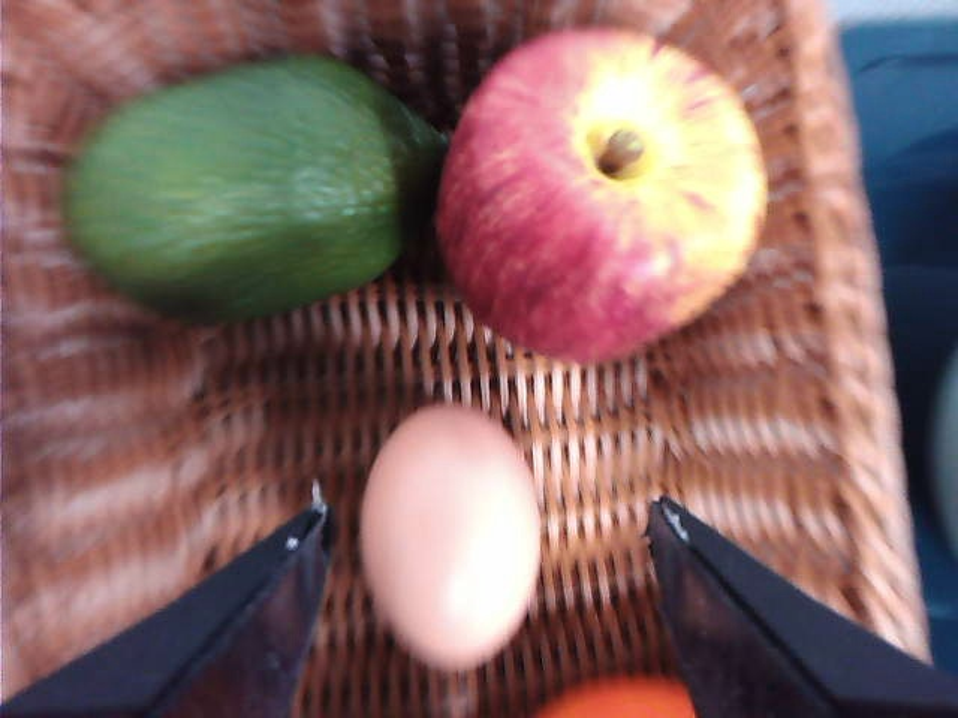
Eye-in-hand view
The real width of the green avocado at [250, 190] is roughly 52 mm.
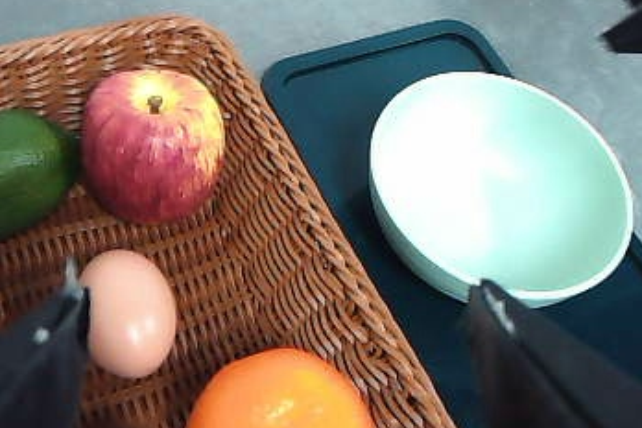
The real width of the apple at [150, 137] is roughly 67 mm.
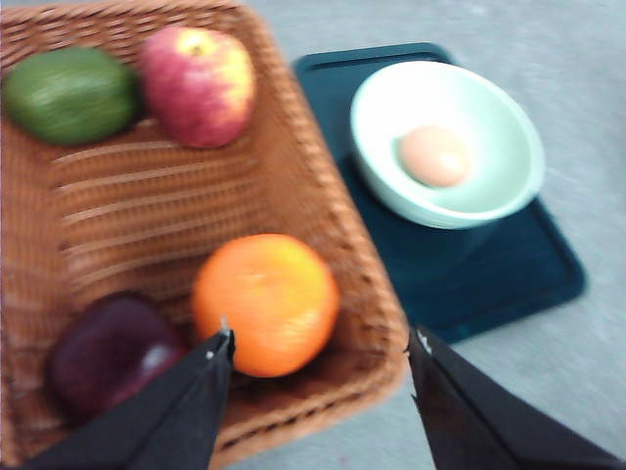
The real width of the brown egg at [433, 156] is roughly 54 mm.
